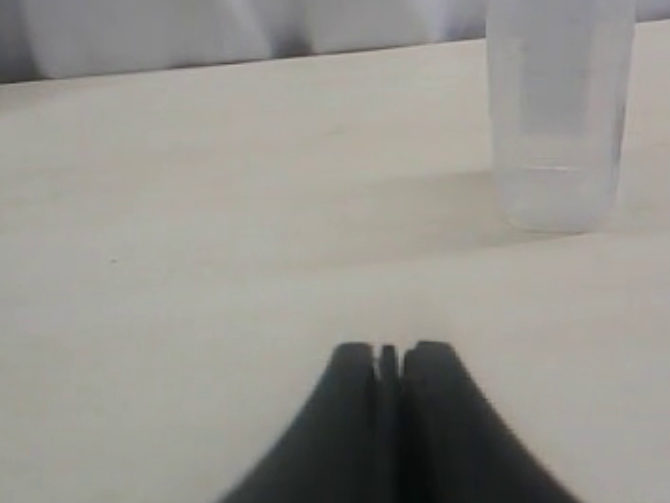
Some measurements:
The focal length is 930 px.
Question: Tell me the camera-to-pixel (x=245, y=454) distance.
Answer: 36.9 cm

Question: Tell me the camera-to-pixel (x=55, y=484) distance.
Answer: 36.8 cm

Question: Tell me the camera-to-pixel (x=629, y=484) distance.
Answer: 33.4 cm

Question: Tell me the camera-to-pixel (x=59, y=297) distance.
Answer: 46.5 cm

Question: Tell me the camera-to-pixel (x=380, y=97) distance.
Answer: 60.6 cm

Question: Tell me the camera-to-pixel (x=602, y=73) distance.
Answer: 41.8 cm

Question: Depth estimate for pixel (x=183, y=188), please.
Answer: 53.7 cm

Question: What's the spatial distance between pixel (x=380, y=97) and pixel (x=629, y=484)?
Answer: 33.7 cm

